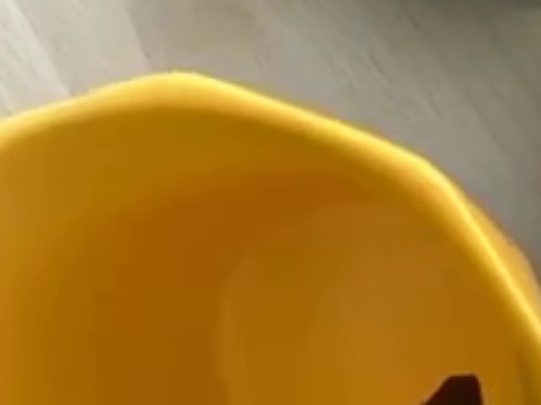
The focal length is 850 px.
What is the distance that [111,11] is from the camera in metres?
0.192

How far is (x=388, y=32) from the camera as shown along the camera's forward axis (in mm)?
193

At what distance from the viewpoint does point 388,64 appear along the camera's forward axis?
0.193 metres

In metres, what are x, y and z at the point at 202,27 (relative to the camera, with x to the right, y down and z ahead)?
(-0.013, -0.037, 0.192)

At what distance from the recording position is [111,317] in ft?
0.472

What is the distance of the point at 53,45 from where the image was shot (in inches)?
7.59

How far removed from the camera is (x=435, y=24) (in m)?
0.193

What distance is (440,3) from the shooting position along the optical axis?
0.192 metres

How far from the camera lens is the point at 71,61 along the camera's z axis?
193mm

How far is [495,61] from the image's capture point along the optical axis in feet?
0.634
